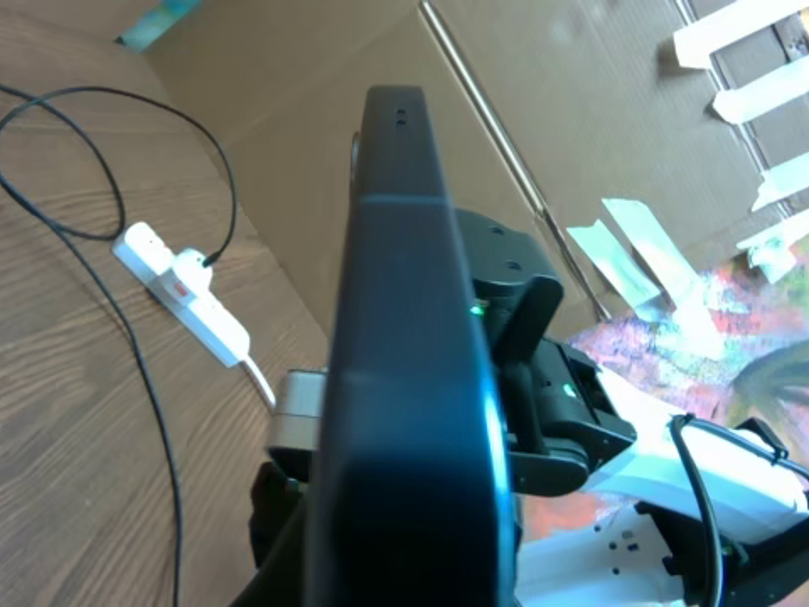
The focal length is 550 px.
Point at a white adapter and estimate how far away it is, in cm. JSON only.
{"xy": [174, 275], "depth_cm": 61.4}
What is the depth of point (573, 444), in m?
0.266
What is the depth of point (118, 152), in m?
0.727
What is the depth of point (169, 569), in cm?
46.4
